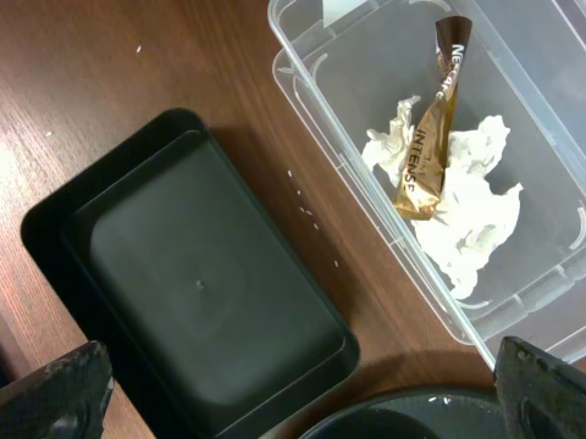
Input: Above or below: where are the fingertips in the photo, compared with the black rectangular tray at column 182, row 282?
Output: In the photo, the fingertips are below the black rectangular tray at column 182, row 282.
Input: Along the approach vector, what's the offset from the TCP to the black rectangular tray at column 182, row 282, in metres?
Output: For the fingertips to be even with the black rectangular tray at column 182, row 282, the arm must advance 0.235 m.
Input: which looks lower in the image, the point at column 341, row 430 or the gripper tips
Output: In the image, the point at column 341, row 430 appears lower than the gripper tips.
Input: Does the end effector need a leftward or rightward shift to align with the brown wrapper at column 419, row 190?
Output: Aligning the TCP with the brown wrapper at column 419, row 190 requires a shift to the right.
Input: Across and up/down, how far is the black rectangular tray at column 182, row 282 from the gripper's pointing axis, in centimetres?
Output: To center the black rectangular tray at column 182, row 282 on the tool axis, the gripper moves 11.6 cm left and 14.2 cm down.
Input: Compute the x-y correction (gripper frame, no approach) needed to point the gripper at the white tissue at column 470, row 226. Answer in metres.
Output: Aligning the claw with the white tissue at column 470, row 226 in the gripper frame takes 0.141 m right and 0.082 m down.
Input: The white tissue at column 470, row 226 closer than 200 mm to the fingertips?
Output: Nope.
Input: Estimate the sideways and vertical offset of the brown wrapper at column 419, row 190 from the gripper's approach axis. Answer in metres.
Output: To center the brown wrapper at column 419, row 190 on the tool axis, the gripper moves 0.094 m right and 0.052 m down.
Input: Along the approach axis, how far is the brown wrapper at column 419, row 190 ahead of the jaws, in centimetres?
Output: The gripper's remaining advance to be level with the brown wrapper at column 419, row 190 is 24.0 cm.
